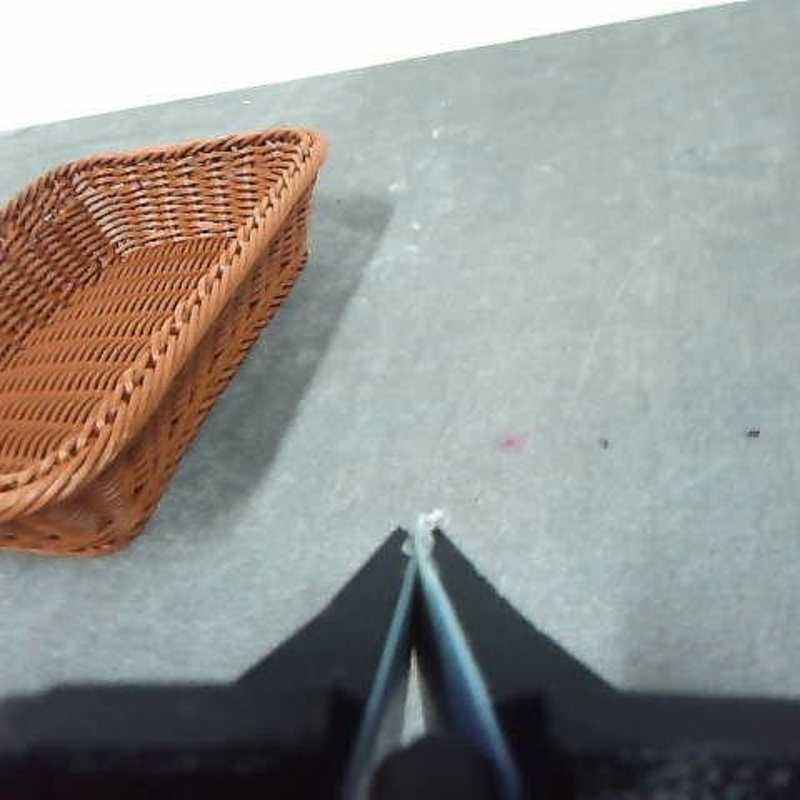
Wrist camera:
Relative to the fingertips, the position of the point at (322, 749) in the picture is lower.
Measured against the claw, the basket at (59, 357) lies left.
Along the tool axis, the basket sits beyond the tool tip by 26.9 centimeters.
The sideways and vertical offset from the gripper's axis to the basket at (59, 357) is 19.6 centimeters to the left and 5.4 centimeters down.
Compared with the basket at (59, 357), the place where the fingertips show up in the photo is lower.
